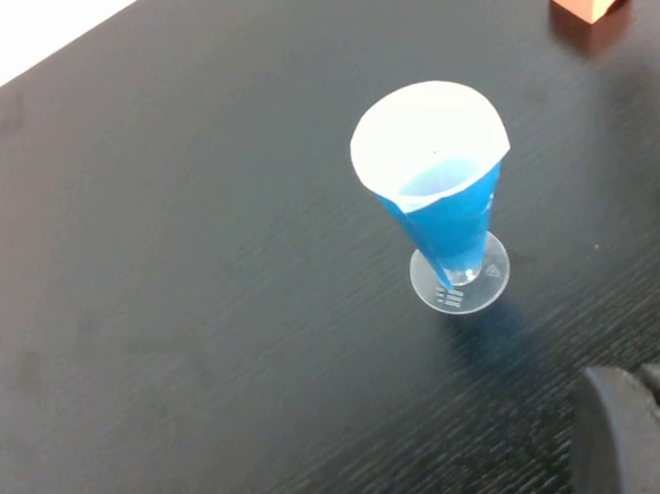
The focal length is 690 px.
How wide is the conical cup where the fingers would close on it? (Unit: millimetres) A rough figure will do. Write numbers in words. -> fifty-four millimetres
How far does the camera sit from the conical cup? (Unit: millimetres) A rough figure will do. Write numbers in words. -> two hundred fifty-three millimetres
